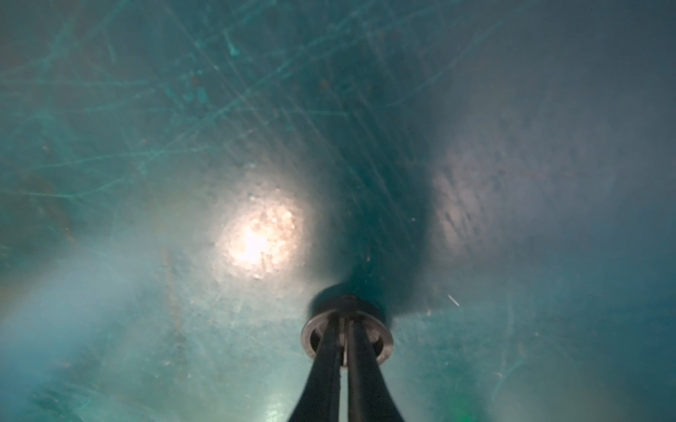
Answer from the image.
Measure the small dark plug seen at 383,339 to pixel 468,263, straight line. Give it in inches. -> 1.7 in
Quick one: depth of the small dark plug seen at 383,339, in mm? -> 93 mm
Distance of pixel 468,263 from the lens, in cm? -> 8.0 cm
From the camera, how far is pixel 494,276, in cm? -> 8.2 cm
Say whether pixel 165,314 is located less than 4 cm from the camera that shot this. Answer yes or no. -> no
